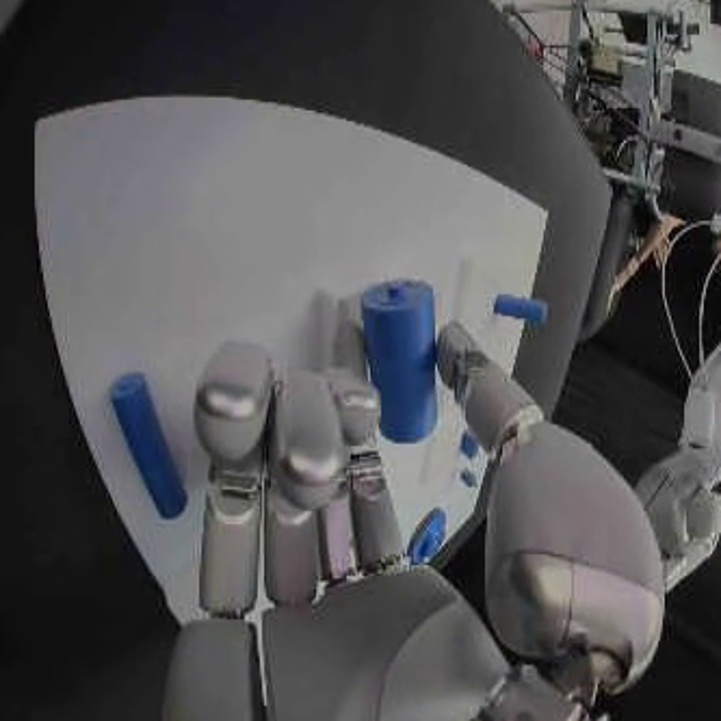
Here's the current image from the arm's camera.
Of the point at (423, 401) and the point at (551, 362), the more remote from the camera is the point at (551, 362).
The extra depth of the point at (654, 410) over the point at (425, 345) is 147.4 cm.
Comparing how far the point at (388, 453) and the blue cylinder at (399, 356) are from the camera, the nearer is the blue cylinder at (399, 356).
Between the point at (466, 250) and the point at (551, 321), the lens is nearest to the point at (466, 250).
